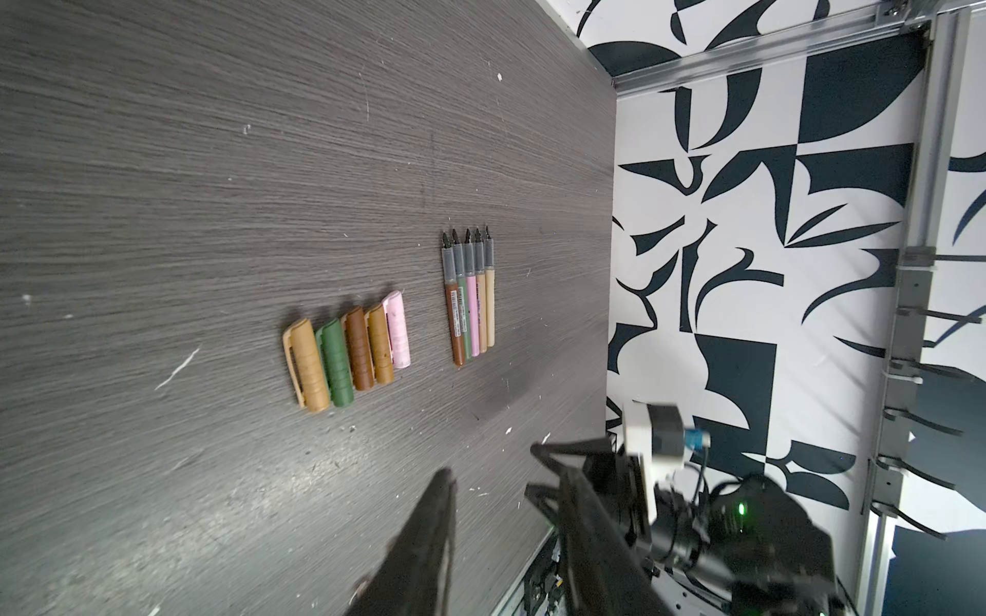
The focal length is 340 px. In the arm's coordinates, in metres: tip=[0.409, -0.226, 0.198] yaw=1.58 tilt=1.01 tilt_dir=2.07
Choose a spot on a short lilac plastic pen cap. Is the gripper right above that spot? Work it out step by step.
Short lilac plastic pen cap: at (392, 302)
Where the gripper would land: (240, 378)
Error right in the picture ≈ 0.095 m
Error up in the picture ≈ 0.035 m
Picture right, in the arm's axes = (cos(yaw), sin(yaw)) = (cos(1.58), sin(1.58)) = (-0.009, 1.000)
Picture up, in the arm's axes = (-sin(yaw), cos(yaw)) = (-1.000, -0.009)
Move = error right × picture right + error up × picture up = 0.095 × (-0.009, 1.000) + 0.035 × (-1.000, -0.009) = (-0.036, 0.095) m
New position = tip + move = (0.409, -0.226) + (-0.036, 0.095) = (0.373, -0.131) m
Length of the move = √((-0.036)² + 0.095²) = 0.102 m
Lined up (within 0.02 m)? 0.102 ≥ 0.02, so no
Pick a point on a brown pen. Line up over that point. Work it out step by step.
Brown pen: at (447, 245)
Where the gripper would land: (240, 378)
Error right in the picture ≈ 0.160 m
Error up in the picture ≈ 0.082 m
Picture right, in the arm's axes = (cos(yaw), sin(yaw)) = (cos(1.58), sin(1.58)) = (-0.009, 1.000)
Picture up, in the arm's axes = (-sin(yaw), cos(yaw)) = (-1.000, -0.009)
Move = error right × picture right + error up × picture up = 0.160 × (-0.009, 1.000) + 0.082 × (-1.000, -0.009) = (-0.083, 0.159) m
New position = tip + move = (0.409, -0.226) + (-0.083, 0.159) = (0.326, -0.067) m
Length of the move = √((-0.083)² + 0.159²) = 0.179 m
Already lined up (within 0.02 m)? 0.179 ≥ 0.02, so no
